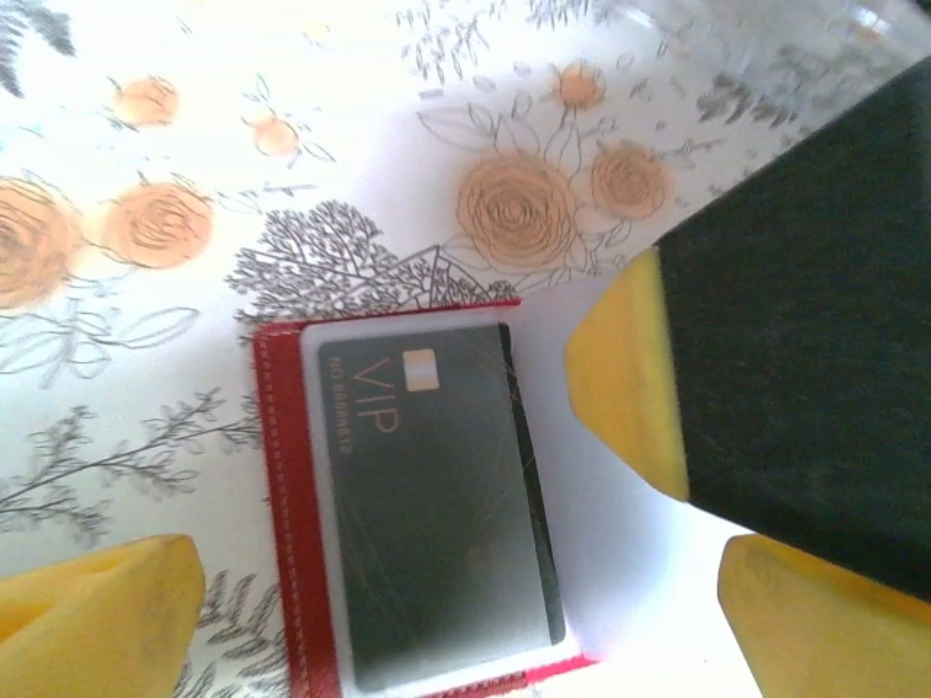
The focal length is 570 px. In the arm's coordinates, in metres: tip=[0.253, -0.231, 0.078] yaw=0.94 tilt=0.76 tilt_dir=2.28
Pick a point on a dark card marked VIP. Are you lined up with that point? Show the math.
Dark card marked VIP: at (438, 511)
Where the gripper would land if lowered vertically: (436, 542)
Gap right in the picture ≈ 0.000 m
Gap up in the picture ≈ 0.008 m
Picture right, in the arm's axes = (cos(yaw), sin(yaw)) = (cos(0.94), sin(0.94)) = (0.590, 0.808)
Picture up, in the arm's axes = (-sin(yaw), cos(yaw)) = (-0.808, 0.590)
Move = gap right * picture right + gap up * picture up = 0.000 * (0.590, 0.808) + 0.008 * (-0.808, 0.590) = (-0.006, 0.005) m
Target = tip + move = (0.253, -0.231) + (-0.006, 0.005) = (0.247, -0.226) m
Distance to move = sqrt((-0.006)^2 + 0.005^2) = 0.008 m
Lined up (within 0.02 m)? 0.008 < 0.02, so yes
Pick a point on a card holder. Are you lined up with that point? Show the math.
Card holder: at (277, 495)
Where the gripper would land if lowered vertically: (436, 542)
Gap right in the picture ≈ -0.040 m
Gap up in the picture ≈ 0.011 m
Picture right, in the arm's axes = (cos(yaw), sin(yaw)) = (cos(0.94), sin(0.94)) = (0.590, 0.808)
Picture up, in the arm's axes = (-sin(yaw), cos(yaw)) = (-0.808, 0.590)
Move = gap right * picture right + gap up * picture up = -0.040 * (0.590, 0.808) + 0.011 * (-0.808, 0.590) = (-0.032, -0.026) m
Target = tip + move = (0.253, -0.231) + (-0.032, -0.026) = (0.221, -0.257) m
Distance to move = sqrt((-0.032)^2 + (-0.026)^2) = 0.041 m
Lined up (within 0.02 m)? 0.041 >= 0.02, so no
